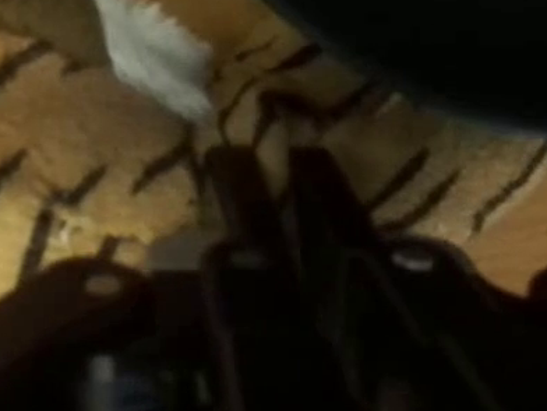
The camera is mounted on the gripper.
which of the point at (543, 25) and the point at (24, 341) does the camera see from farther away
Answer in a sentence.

The point at (543, 25) is the more distant one.

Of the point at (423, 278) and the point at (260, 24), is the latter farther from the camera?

yes

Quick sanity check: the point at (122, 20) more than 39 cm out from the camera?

no

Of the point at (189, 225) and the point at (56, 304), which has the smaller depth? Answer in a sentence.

Pretty sure it's the point at (56, 304).

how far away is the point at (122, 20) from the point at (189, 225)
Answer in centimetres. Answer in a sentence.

The distance is about 5.3 cm.

